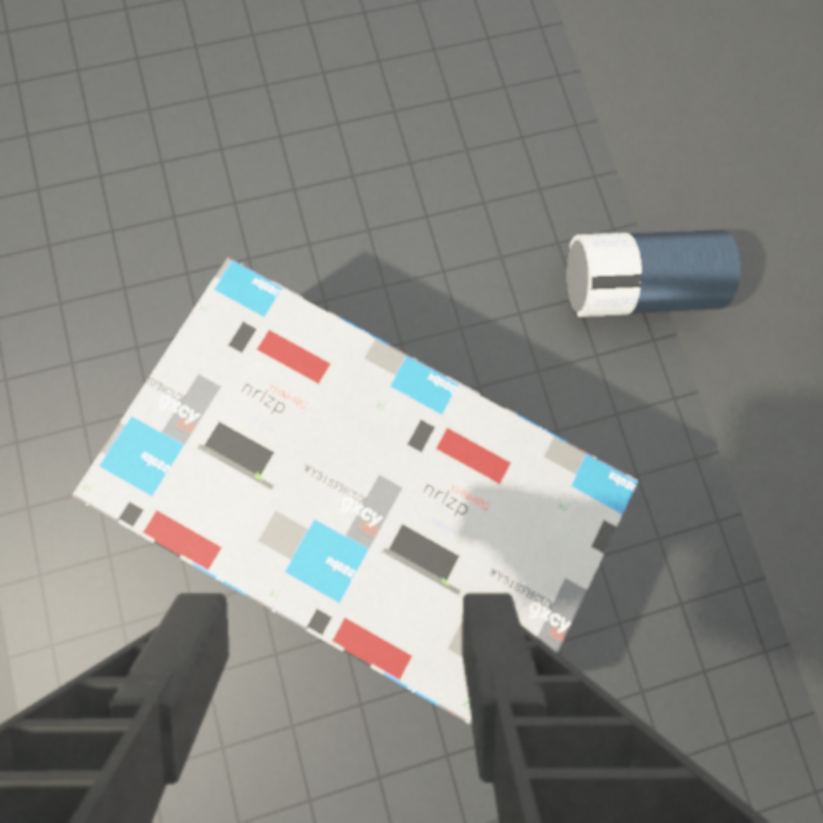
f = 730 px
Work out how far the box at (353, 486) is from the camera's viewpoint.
8.7 inches.
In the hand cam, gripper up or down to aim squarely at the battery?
Up.
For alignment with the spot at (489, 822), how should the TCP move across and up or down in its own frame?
Right 1.7 inches; down 5.6 inches.
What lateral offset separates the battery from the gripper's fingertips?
Right 4.3 inches.
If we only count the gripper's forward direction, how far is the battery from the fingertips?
6.6 inches.
